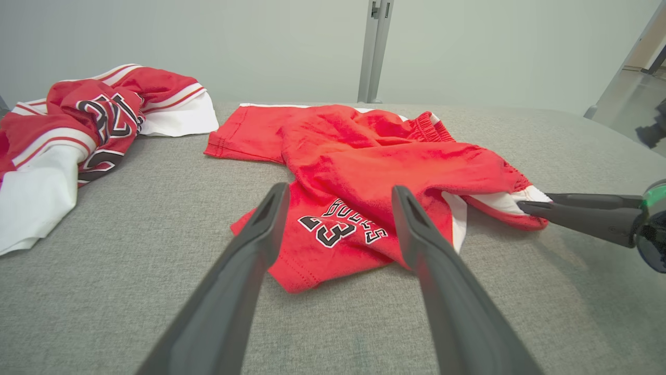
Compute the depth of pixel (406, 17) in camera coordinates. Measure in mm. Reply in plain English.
Along the camera's viewing axis, pixel (406, 17) is 641mm out.

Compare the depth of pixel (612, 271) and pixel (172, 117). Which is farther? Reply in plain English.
Comparing pixel (612, 271) with pixel (172, 117), the object at greater depth is pixel (172, 117).

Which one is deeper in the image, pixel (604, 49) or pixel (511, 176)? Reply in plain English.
Between pixel (511, 176) and pixel (604, 49), the object deeper in the scene is pixel (604, 49).

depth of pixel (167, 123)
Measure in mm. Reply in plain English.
Looking through the camera, pixel (167, 123) is about 308mm away.

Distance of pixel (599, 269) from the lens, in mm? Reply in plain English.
From the look of it, pixel (599, 269) is 202mm from the camera.

